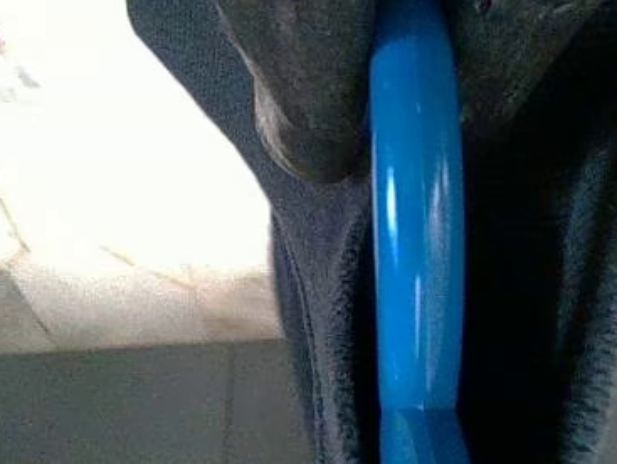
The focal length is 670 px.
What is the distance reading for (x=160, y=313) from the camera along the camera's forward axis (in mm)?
1076

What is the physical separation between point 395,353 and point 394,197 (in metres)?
0.02

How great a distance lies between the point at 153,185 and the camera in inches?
36.47

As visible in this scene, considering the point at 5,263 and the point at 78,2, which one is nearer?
the point at 78,2

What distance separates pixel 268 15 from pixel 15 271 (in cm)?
104.3

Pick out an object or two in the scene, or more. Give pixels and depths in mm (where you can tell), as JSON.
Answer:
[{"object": "black garment", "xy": [597, 229], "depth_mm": 74}, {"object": "blue hanger", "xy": [414, 311]}]

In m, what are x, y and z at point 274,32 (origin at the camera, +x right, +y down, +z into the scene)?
(-0.003, -0.018, 0.062)

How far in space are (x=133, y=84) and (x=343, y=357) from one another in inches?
31.72

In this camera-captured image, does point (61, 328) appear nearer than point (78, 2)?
No

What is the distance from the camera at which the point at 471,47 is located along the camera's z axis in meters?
0.06

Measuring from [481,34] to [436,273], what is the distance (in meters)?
0.02

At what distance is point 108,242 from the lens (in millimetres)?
985

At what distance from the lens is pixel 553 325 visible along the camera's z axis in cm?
7.6

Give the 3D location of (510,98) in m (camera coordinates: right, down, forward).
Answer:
(0.022, -0.014, 0.070)

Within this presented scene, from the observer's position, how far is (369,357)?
0.08m

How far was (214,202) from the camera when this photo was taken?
947mm

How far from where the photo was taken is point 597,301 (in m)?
0.07
